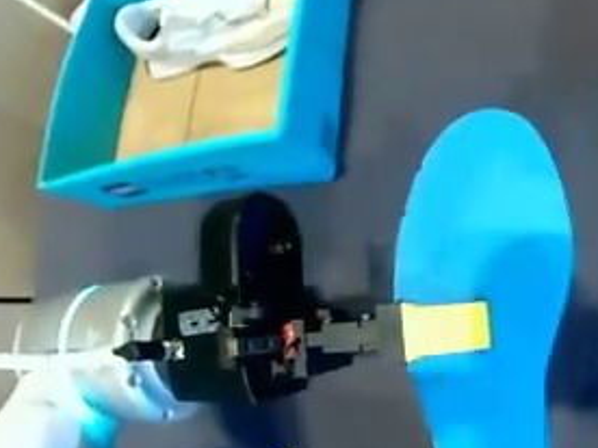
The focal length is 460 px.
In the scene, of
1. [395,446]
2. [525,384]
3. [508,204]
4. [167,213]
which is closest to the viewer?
[525,384]

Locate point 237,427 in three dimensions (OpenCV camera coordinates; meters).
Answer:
(-0.089, 0.237, 0.517)

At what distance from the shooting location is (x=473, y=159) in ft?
0.723

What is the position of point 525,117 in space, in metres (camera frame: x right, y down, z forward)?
(0.229, -0.120, 0.432)

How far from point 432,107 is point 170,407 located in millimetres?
391

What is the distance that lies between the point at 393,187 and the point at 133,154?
1.292 ft

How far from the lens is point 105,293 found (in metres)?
0.285

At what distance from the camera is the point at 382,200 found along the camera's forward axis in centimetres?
48.1

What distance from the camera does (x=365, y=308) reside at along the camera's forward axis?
0.469 m

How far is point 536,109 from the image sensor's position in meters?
0.429

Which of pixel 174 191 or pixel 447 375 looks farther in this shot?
pixel 174 191

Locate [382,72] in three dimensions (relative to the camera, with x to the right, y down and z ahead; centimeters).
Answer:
(8.6, -17.7, 50.8)

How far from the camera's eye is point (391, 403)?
44.2 cm

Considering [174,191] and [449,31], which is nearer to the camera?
[449,31]

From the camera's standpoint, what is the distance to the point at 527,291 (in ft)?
0.625

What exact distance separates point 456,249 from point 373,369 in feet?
0.924

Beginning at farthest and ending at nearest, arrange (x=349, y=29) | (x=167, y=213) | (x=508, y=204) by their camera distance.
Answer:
(x=167, y=213) → (x=349, y=29) → (x=508, y=204)

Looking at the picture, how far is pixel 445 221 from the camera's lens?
217 millimetres

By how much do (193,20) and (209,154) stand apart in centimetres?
20.8

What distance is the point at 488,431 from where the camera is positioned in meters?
0.189

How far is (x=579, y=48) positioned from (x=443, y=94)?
0.168 meters

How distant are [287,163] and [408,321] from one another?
11.33 inches

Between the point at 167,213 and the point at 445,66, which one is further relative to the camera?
the point at 167,213
